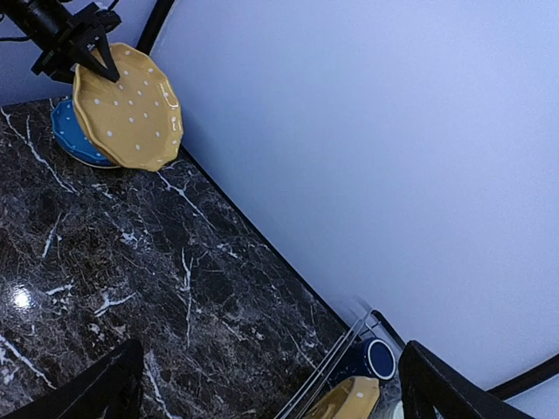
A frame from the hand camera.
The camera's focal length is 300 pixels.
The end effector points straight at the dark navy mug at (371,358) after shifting six inches right and eleven inches down.
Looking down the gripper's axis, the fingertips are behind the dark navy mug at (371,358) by eight inches.
